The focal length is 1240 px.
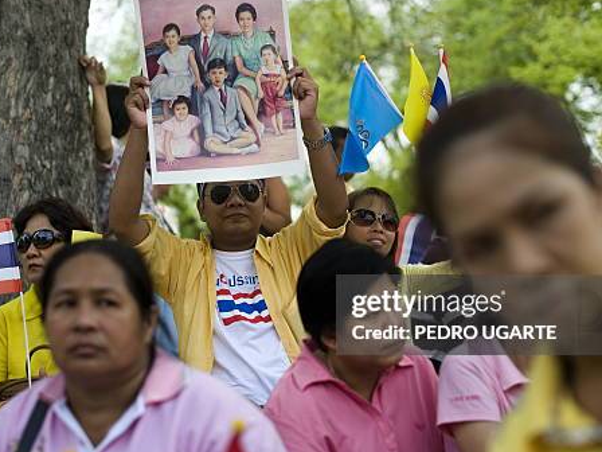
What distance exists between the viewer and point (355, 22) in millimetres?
11032

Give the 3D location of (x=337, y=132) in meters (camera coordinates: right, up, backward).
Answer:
(0.22, 0.56, -7.45)

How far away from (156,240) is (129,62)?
16988 mm

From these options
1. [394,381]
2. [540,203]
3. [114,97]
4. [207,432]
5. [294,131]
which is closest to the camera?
[540,203]

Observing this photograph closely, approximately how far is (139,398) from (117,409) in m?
0.08

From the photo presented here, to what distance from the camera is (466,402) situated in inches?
158

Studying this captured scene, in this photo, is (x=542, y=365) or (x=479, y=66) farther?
(x=479, y=66)

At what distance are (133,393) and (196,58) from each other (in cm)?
263

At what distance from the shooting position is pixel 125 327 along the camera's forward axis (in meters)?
3.24

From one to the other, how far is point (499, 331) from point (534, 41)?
16771 millimetres

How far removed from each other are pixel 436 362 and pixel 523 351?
54.0 inches

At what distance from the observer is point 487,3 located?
24.1 meters

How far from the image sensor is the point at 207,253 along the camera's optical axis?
216 inches

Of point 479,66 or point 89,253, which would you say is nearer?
point 89,253

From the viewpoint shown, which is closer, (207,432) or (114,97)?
(207,432)

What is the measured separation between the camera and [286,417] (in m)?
4.16

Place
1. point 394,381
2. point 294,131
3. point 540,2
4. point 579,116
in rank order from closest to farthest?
point 394,381
point 294,131
point 540,2
point 579,116

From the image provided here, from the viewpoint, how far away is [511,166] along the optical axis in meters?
1.73

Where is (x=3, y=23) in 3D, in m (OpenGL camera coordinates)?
(-1.64, 1.11, -6.76)

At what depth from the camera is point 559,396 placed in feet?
6.09

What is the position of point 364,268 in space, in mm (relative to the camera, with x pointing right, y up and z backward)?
(223, -148, -4338)

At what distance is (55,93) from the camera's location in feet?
22.4

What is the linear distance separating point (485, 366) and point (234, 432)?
147cm
